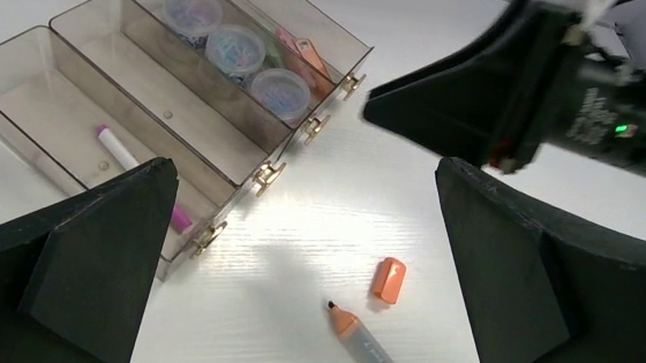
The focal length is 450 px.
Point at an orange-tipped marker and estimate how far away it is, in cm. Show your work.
Position in the image: (360, 347)
Opposite edges: (351, 356), (374, 338)
Size in the image = √((374 − 351)² + (356 − 338)²) = 29 px
Real size ≈ 2.5 cm
Distance from the camera = focal length × real size / size in the image = 450 × 2.5 / 29 = 38.8 cm
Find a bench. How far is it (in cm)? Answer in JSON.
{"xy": [273, 307], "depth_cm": 38.6}
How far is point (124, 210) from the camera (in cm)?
11.4
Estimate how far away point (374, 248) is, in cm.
45.0
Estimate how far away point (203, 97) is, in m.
0.46
